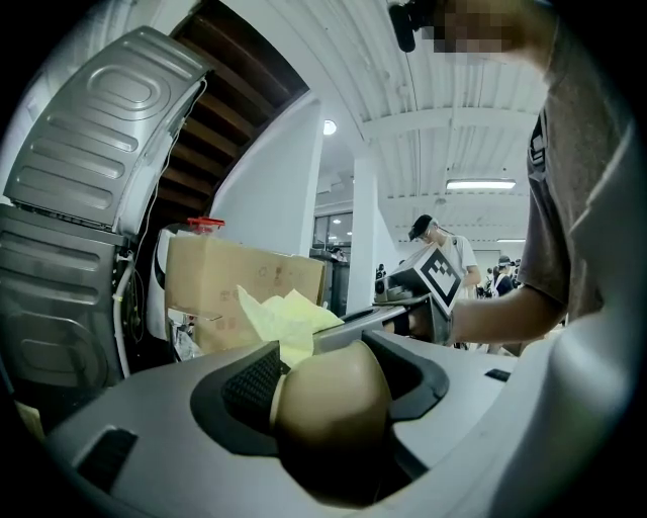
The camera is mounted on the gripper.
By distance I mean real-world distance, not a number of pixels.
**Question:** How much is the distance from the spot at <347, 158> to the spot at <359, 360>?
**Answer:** 3.048 meters

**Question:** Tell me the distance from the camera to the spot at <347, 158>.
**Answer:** The depth is 2.475 meters.

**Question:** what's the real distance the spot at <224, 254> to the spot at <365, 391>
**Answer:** I'd say 0.360 meters.

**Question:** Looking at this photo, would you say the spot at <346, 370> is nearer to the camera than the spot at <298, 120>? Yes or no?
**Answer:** yes

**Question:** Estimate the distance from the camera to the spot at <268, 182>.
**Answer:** It's roughly 1.170 meters from the lens.

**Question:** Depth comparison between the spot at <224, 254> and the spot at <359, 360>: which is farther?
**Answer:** The farther one is the spot at <224, 254>.

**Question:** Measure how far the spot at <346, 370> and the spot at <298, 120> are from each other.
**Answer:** That's roughly 1.767 meters.

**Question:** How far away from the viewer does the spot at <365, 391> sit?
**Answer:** Maybe 0.072 meters.

